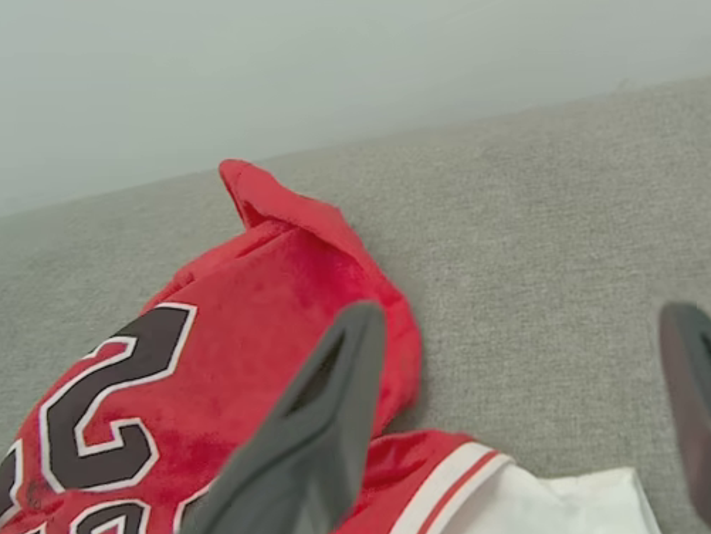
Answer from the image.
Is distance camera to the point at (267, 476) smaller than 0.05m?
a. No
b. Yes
a
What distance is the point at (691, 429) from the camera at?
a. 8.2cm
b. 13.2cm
a
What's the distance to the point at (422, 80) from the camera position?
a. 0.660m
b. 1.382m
a
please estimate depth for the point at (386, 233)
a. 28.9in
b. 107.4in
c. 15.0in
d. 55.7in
c
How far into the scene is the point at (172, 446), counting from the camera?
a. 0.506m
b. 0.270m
b
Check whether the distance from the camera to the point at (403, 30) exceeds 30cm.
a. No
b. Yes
b
